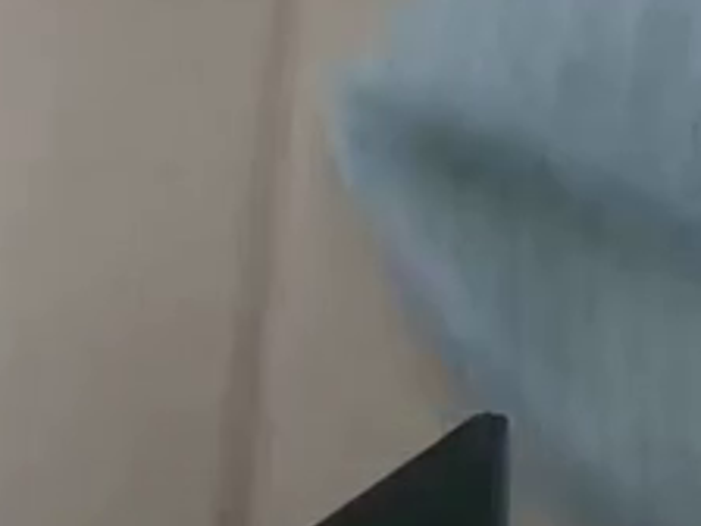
The distance between the lens and the spot at (204, 521) is 133 millimeters.
The distance between the lens and the spot at (442, 252) is 131 millimeters.
The depth of the spot at (336, 333) is 134 millimeters.
The image puts the spot at (361, 170) at a depth of 137 millimeters.
The estimated distance from the spot at (204, 521) to the spot at (251, 208) is 40 millimeters.
The distance between the lens and the spot at (458, 214) is 131 millimeters.
